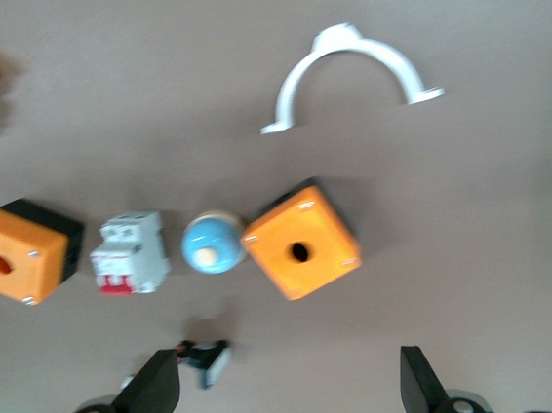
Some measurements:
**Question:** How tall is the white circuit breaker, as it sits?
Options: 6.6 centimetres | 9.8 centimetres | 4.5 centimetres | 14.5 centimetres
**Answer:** 6.6 centimetres

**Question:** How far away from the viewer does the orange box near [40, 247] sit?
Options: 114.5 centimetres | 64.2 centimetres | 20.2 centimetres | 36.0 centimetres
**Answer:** 36.0 centimetres

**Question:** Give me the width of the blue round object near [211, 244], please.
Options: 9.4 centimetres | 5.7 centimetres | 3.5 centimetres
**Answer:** 5.7 centimetres

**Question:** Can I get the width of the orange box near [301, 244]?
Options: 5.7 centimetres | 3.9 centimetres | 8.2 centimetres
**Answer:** 8.2 centimetres

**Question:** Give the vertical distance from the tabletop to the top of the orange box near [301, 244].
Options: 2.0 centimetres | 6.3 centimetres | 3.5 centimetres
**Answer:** 6.3 centimetres

